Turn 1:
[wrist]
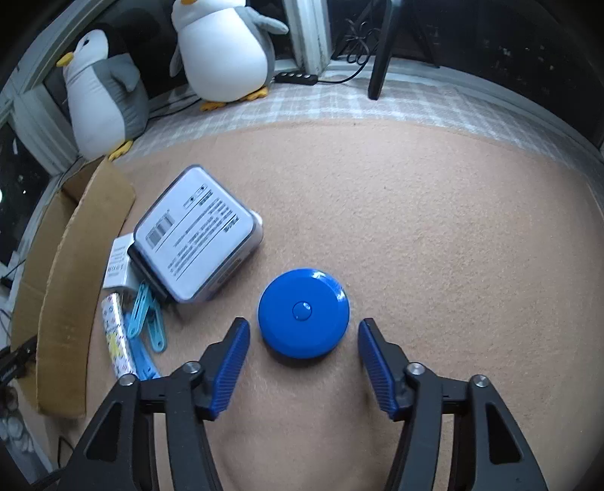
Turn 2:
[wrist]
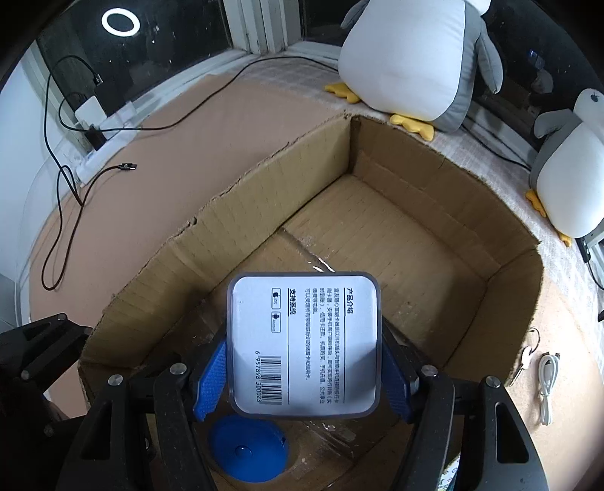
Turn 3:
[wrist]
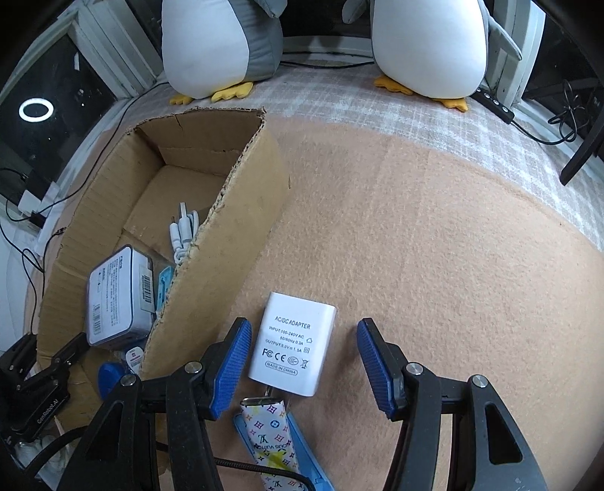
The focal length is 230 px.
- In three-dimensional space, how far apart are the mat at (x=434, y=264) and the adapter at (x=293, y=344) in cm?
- 9.5 centimetres.
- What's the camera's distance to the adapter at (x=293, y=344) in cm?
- 10.6 centimetres.
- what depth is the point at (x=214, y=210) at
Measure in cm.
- 8.5 centimetres.
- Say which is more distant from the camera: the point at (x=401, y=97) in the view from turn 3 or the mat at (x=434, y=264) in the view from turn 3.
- The point at (x=401, y=97) in the view from turn 3.
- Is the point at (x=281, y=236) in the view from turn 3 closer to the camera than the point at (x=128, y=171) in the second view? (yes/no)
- Yes.
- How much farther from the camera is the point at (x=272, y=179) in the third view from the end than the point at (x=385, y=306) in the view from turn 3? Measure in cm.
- 5.7 centimetres.
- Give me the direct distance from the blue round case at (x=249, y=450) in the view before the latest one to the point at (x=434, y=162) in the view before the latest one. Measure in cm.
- 21.1 centimetres.
